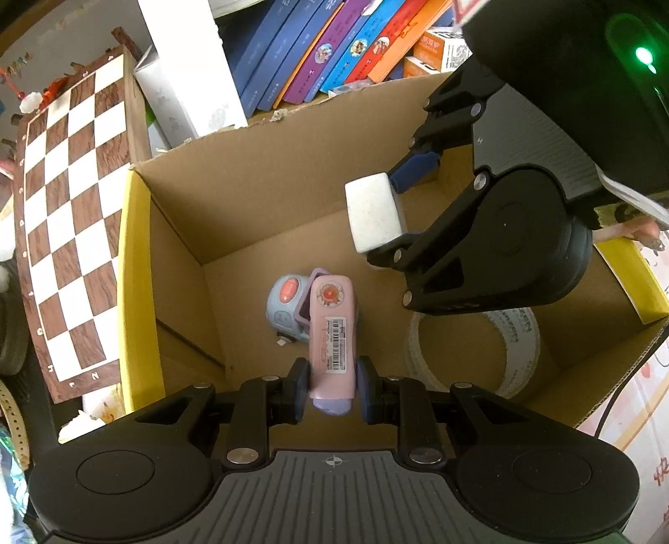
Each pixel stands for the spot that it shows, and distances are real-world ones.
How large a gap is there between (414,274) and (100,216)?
20.6 centimetres

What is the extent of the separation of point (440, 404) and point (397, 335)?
0.127 m

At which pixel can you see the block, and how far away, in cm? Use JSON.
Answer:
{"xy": [374, 211], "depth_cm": 18.5}

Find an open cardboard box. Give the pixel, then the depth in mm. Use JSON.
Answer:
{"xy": [138, 268], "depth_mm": 130}

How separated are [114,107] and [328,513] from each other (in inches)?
10.93

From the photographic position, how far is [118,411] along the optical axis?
0.581 ft

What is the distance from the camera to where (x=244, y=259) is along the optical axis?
252 millimetres

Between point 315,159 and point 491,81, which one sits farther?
point 315,159

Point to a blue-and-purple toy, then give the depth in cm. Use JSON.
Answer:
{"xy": [289, 305], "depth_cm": 18.3}

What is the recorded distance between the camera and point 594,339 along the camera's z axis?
145mm

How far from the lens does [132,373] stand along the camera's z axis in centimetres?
9.6

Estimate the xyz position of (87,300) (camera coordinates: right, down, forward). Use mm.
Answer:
(-173, 8, 167)

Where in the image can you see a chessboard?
(62,209)

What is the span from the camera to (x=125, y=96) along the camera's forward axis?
0.556ft

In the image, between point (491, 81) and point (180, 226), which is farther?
point (180, 226)

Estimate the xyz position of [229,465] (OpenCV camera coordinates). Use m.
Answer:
(-0.022, 0.038, 0.056)

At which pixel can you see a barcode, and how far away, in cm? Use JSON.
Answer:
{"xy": [332, 330], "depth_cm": 15.6}

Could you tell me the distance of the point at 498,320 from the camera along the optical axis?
0.203 metres

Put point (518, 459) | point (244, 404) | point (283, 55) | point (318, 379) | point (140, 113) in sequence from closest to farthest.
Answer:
point (518, 459) < point (244, 404) < point (318, 379) < point (140, 113) < point (283, 55)

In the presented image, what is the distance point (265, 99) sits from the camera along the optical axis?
0.277 m

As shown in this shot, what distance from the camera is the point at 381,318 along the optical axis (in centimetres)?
22.2

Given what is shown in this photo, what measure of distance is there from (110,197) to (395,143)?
213 mm
